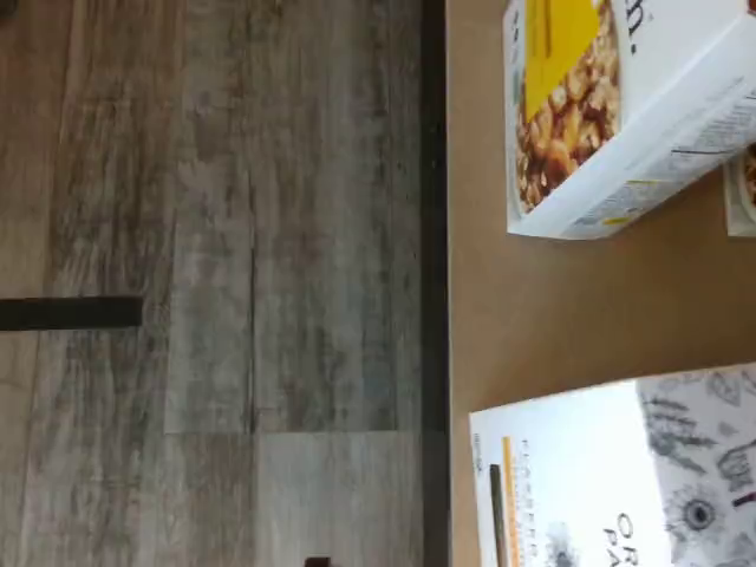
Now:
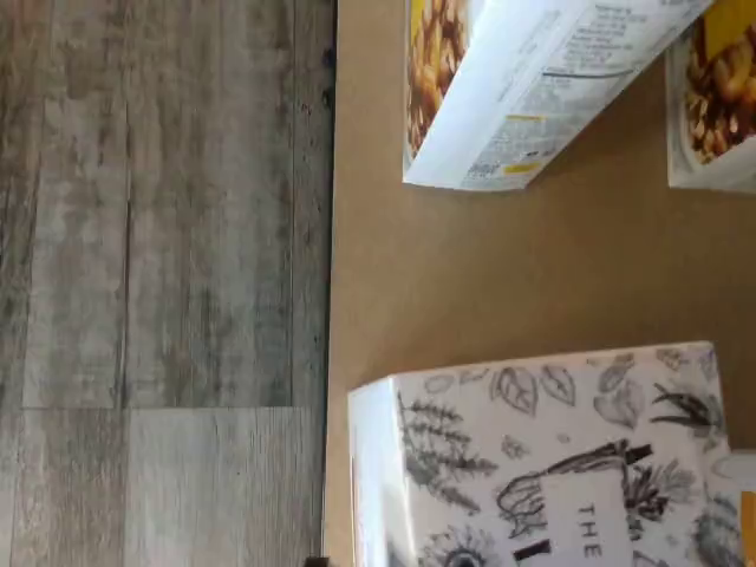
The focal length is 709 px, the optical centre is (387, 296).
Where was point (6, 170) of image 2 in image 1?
[145, 224]
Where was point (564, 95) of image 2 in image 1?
[680, 165]
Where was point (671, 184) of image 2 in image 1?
[730, 234]
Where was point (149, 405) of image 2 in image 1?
[274, 430]
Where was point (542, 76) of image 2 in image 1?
[671, 152]
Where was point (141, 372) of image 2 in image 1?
[266, 401]
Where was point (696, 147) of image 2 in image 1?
[753, 202]
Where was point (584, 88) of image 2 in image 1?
[698, 160]
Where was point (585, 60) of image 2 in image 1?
[709, 141]
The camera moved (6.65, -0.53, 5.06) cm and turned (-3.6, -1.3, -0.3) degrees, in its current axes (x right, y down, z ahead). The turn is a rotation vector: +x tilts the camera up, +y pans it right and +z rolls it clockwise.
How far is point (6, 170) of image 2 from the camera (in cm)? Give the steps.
Same point in image 1: (145, 224)
Lens distortion: small
With the camera's turn undone = (145, 224) rotated by (3.6, 1.3, 0.3) degrees = (161, 178)
Disparity in x = 161 - 6 = 155 px
Pixels from centre = 161 - 387 = -226 px
Depth = (focal length × move right - pixels from centre × move ahead) / disparity = (709 × 6.65 - (-226) × 5.06) / 155 = (4714.85 - (-1143.56)) / 155 = 5858.41 / 155 = 37.8 cm
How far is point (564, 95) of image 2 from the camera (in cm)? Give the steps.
Same point in image 1: (680, 165)
Lens distortion: small
With the camera's turn undone = (680, 165) rotated by (3.6, 1.3, 0.3) degrees = (704, 118)
Disparity in x = 704 - 564 = 140 px
Pixels from centre = 704 - 387 = 317 px
Depth = (focal length × move right - pixels from centre × move ahead) / disparity = (709 × 6.65 - 317 × 5.06) / 140 = (4714.85 - 1604.02) / 140 = 3110.83 / 140 = 22.2 cm
